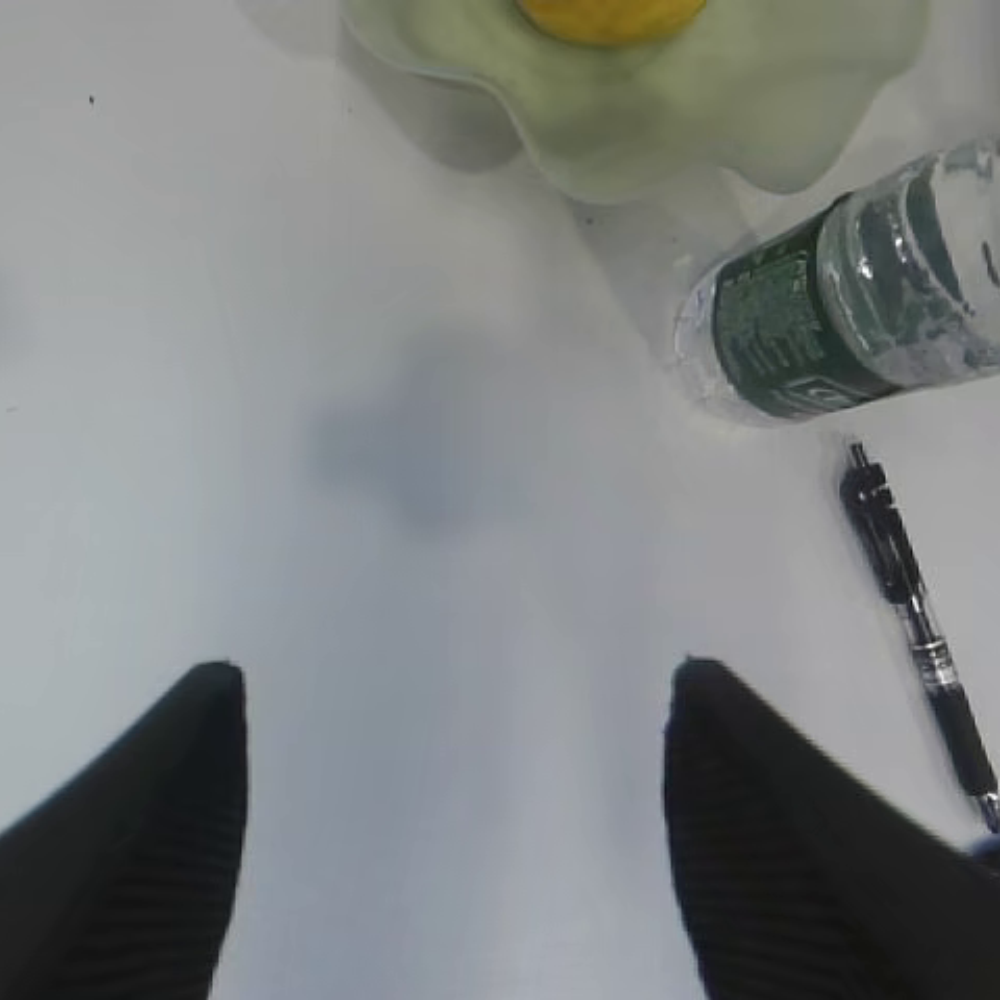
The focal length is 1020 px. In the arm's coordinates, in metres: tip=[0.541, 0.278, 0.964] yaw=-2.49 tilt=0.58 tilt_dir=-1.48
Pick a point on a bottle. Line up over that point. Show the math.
Bottle: pixel (942, 276)
Going straight down, the gripper lands at: (236, 644)
Offset right in the picture ≈ 0.154 m
Offset up in the picture ≈ 0.095 m
Picture right, in the arm's axes = (cos(yaw), sin(yaw)) = (cos(-2.49), sin(-2.49)) = (-0.795, -0.606)
Picture up, in the arm's axes = (-sin(yaw), cos(yaw)) = (0.606, -0.795)
Move = offset right × picture right + offset up × picture up = 0.154 × (-0.795, -0.606) + 0.095 × (0.606, -0.795) = (-0.065, -0.169) m
Target = tip + move = (0.541, 0.278) + (-0.065, -0.169) = (0.476, 0.109) m
Length of the move = √((-0.065)² + (-0.169)²) = 0.181 m
Lined up before the move (within 0.02 m)? 0.181 ≥ 0.02, so no
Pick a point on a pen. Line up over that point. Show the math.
Pen: pixel (867, 498)
Going straight down, the gripper lands at: (236, 644)
Offset right in the picture ≈ 0.220 m
Offset up in the picture ≈ 0.050 m
Picture right, in the arm's axes = (cos(yaw), sin(yaw)) = (cos(-2.49), sin(-2.49)) = (-0.795, -0.606)
Picture up, in the arm's axes = (-sin(yaw), cos(yaw)) = (0.606, -0.795)
Move = offset right × picture right + offset up × picture up = 0.220 × (-0.795, -0.606) + 0.050 × (0.606, -0.795) = (-0.145, -0.173) m
Target = tip + move = (0.541, 0.278) + (-0.145, -0.173) = (0.396, 0.105) m
Length of the move = √((-0.145)² + (-0.173)²) = 0.226 m
Lined up before the move (within 0.02 m)? 0.226 ≥ 0.02, so no
